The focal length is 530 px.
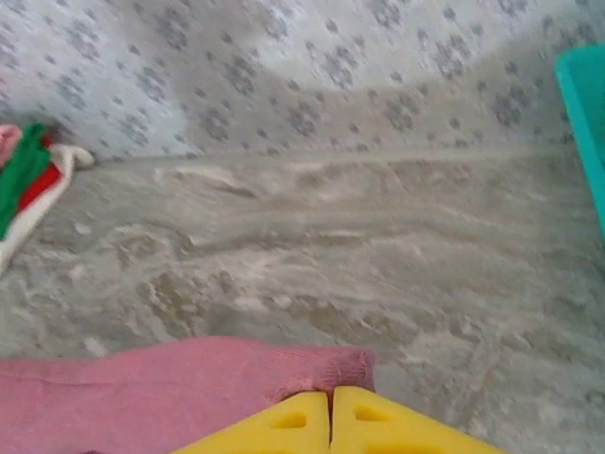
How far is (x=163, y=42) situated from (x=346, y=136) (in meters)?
0.230

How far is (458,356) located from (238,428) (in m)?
0.372

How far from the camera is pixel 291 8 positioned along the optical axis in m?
0.522

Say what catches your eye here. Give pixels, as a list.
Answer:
- hem (118, 407)

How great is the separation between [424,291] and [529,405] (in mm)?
126

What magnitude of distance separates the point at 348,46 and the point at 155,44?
0.216 meters

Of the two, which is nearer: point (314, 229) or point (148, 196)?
point (314, 229)

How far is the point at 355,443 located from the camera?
0.236 feet

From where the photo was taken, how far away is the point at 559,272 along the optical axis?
444 millimetres

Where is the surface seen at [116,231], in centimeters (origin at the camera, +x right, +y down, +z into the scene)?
(-21.4, 0.5, 62.0)

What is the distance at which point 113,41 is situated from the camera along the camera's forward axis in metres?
0.596

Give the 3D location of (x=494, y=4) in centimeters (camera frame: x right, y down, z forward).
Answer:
(17.7, -20.5, 47.6)

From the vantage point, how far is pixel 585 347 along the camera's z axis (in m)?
0.396

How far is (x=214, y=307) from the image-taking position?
1.677 ft

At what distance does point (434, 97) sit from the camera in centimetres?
56.2

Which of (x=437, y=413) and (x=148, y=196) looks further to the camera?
(x=148, y=196)

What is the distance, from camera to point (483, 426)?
378 millimetres

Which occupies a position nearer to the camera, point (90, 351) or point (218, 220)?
point (90, 351)
